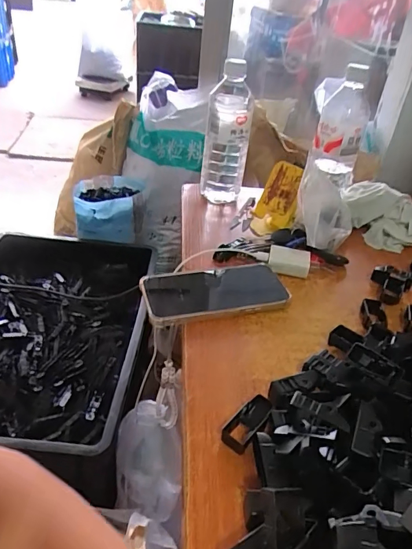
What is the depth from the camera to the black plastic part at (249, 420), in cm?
36.3
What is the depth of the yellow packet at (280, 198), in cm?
63.9
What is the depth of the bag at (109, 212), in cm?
118.2
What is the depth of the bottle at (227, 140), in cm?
67.7
